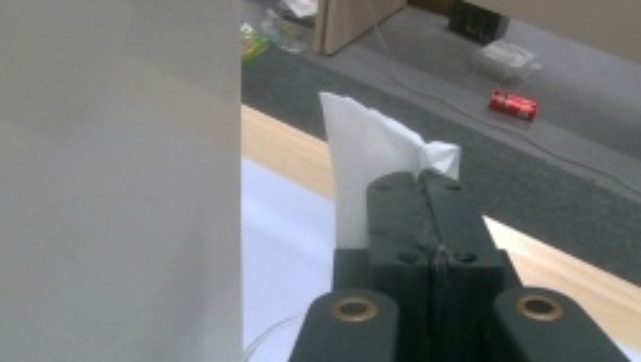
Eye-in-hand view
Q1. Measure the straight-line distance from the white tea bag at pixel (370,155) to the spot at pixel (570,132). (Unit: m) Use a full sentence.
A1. The segment joining the white tea bag at pixel (370,155) and the spot at pixel (570,132) has a length of 1.645 meters.

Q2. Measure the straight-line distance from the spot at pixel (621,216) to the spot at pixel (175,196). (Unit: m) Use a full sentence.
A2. The segment joining the spot at pixel (621,216) and the spot at pixel (175,196) has a length of 1.441 meters.

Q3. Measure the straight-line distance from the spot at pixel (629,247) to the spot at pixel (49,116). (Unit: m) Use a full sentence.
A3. The segment joining the spot at pixel (629,247) and the spot at pixel (49,116) has a length of 1.418 meters.

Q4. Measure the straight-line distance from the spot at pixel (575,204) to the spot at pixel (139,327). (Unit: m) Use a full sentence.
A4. The segment joining the spot at pixel (575,204) and the spot at pixel (139,327) has a length of 1.396 meters.

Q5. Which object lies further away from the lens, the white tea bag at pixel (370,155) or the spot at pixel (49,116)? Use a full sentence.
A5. Checking the white tea bag at pixel (370,155) against the spot at pixel (49,116), the farther from the camera turns out to be the white tea bag at pixel (370,155).

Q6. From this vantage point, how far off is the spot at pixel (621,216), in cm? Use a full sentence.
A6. The estimated depth of the spot at pixel (621,216) from the camera is 134.7 centimeters.

